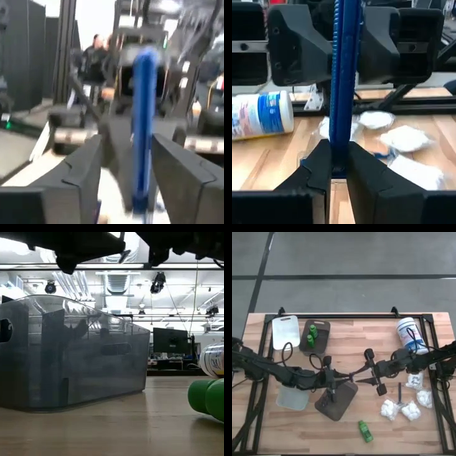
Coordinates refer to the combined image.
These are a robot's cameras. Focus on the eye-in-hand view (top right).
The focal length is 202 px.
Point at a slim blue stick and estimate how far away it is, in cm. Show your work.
Pixel: (343, 81)
Edge pixels: (331, 87), (354, 88)
Span in pixels = sqrt((354 - 331)**2 + (88 - 87)**2) = 23 px
Actual span ~ 1.0 cm
Distance = focal length * actual span / span in pixels = 202 * 1.0 / 23 = 8.8 cm
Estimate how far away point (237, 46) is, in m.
0.160
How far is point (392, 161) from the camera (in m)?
0.381
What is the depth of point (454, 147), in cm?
41.0
